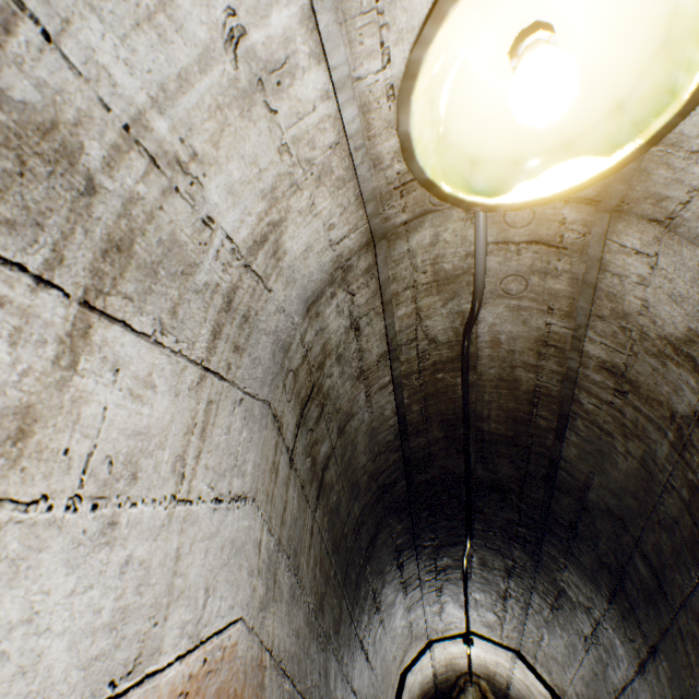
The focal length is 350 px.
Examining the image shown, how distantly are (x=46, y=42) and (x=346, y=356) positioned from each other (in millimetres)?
1323

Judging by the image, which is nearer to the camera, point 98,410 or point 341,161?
point 98,410

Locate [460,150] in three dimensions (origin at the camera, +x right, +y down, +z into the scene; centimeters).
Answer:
(24, -42, 75)

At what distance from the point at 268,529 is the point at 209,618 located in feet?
1.18

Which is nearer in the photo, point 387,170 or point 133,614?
point 133,614

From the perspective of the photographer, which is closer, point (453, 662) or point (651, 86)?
point (651, 86)

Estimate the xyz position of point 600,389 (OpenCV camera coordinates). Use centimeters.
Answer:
(117, 19, 164)

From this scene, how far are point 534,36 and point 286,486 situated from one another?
58.7 inches

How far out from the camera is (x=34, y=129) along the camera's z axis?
52 centimetres

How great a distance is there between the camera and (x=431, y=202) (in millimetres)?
1410

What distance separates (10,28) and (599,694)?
4274 millimetres

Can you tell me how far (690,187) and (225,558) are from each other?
178 centimetres

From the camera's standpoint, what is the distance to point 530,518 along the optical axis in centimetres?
237

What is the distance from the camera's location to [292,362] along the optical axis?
1426 mm

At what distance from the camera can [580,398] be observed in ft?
5.65

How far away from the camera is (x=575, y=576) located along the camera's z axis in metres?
2.37

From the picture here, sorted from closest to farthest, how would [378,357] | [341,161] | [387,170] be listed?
[341,161] < [387,170] < [378,357]

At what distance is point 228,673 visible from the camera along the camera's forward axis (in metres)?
1.00

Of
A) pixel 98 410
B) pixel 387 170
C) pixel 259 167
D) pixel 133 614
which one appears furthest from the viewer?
pixel 387 170

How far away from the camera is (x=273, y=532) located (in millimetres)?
1314

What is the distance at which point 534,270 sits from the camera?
1520 mm

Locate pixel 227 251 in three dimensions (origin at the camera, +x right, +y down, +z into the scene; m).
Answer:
(-0.33, -0.27, 0.95)

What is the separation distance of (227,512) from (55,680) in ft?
1.62
